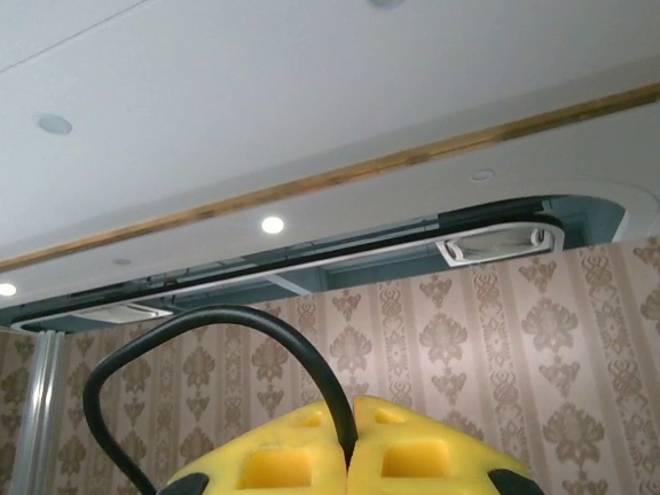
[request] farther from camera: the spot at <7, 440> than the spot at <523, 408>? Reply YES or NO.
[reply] YES
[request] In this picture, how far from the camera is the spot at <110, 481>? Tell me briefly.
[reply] 0.780 m.
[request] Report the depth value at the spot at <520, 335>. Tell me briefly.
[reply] Estimated at 0.587 m.
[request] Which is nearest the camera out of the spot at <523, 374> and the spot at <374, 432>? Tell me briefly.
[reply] The spot at <374, 432> is the nearer one.
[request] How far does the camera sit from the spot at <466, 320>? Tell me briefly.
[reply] Roughly 0.619 m from the viewpoint.
